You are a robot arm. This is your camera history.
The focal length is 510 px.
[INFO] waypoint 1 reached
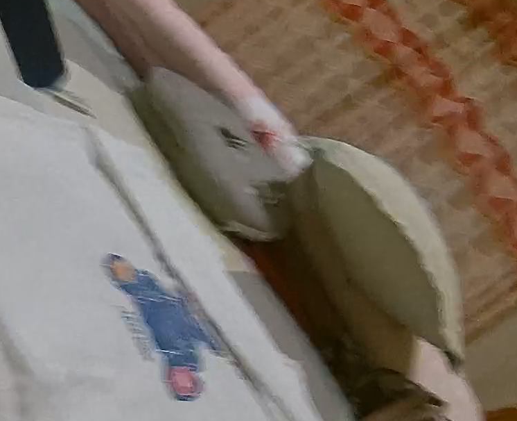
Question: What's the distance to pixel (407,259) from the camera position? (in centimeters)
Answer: About 80.7cm.

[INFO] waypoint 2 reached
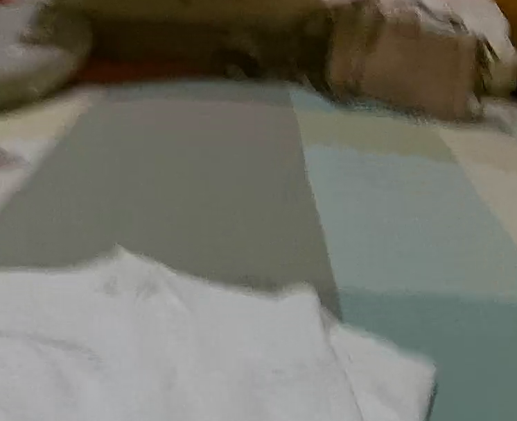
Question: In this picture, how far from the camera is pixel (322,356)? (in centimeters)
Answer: About 21.9cm.

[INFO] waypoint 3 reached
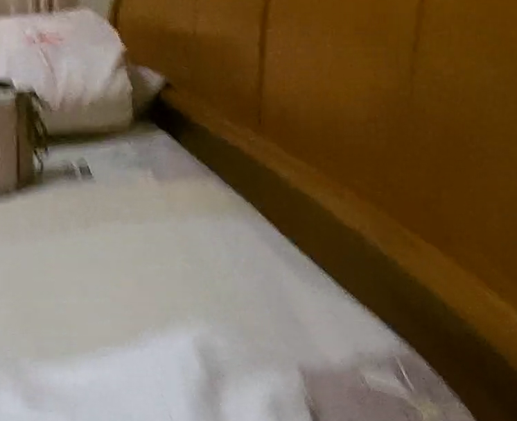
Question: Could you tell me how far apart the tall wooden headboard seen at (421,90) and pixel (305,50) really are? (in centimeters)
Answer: About 17.6cm.

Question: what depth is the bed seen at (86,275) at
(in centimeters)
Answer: About 40.1cm.

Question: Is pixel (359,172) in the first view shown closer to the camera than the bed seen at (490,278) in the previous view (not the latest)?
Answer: No.

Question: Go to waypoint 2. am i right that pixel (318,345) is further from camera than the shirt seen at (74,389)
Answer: Yes.

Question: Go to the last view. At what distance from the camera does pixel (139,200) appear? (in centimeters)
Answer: About 56.2cm.

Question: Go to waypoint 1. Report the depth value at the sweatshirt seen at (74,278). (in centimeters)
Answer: About 26.4cm.

